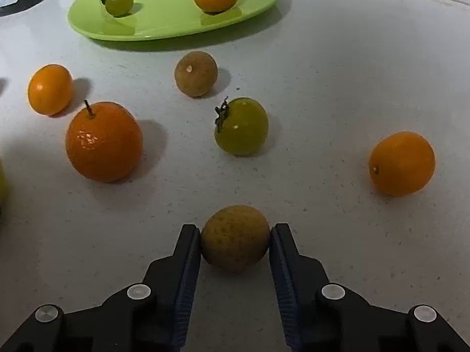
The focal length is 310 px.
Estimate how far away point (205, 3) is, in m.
0.249
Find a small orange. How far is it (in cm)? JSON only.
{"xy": [402, 162], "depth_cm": 13.1}
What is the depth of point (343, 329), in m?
0.062
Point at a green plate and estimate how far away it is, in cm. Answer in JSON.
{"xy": [255, 3], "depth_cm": 25.5}
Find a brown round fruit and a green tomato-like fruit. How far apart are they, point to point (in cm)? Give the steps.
Brown round fruit: pixel (196, 73), depth ≈ 18.3 cm
Green tomato-like fruit: pixel (241, 125), depth ≈ 15.0 cm
Gap in the image plane ≈ 4.3 cm
Depth gap = 18.3 - 15.0 = 3.3 cm
Straight-line distance = sqrt(gap in the image plane^2 + depth gap^2) = sqrt(4.3^2 + 3.3^2) = 5.4 cm
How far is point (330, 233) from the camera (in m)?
0.138
